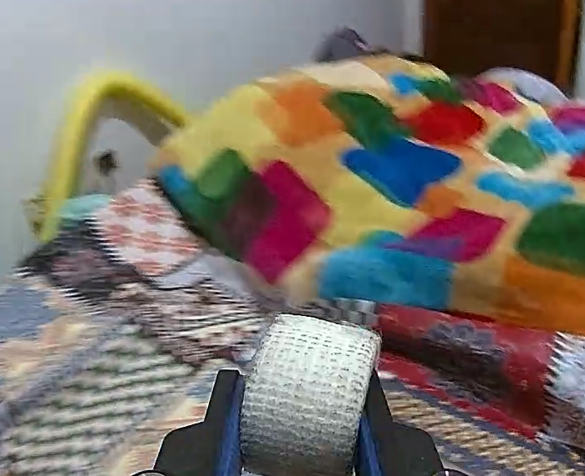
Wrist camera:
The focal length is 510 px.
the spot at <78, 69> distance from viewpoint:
125.0 cm.
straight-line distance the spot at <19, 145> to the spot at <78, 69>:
26.0 cm.
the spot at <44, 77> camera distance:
117.3 cm.
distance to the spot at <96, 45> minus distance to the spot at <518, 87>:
24.1 cm.
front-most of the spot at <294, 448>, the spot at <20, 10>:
The spot at <294, 448>.
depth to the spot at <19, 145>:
117.2 cm.
